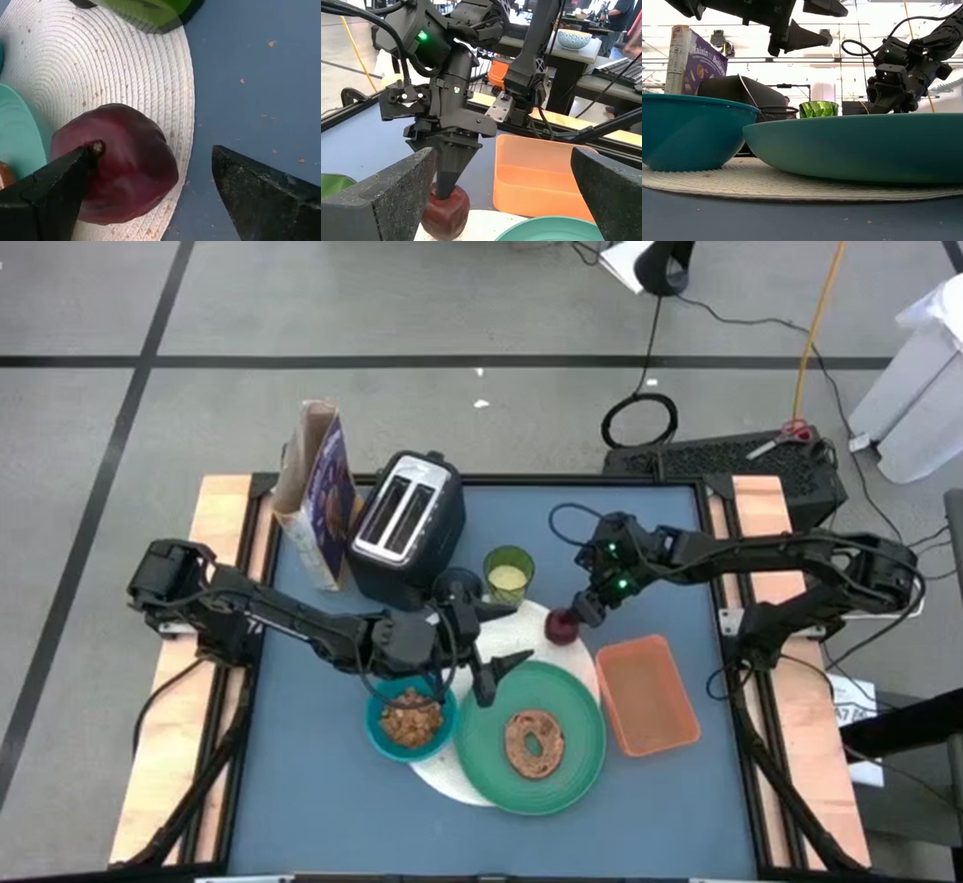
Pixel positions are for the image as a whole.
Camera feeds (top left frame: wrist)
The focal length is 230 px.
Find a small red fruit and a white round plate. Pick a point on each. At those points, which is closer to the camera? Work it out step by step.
Small red fruit: pixel (119, 162), depth ≈ 9.8 cm
White round plate: pixel (105, 71), depth ≈ 20.1 cm
Comparison: 9.8 < 20.1
Answer: small red fruit
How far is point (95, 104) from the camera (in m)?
0.20
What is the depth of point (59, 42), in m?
0.24
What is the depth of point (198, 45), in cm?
15.5
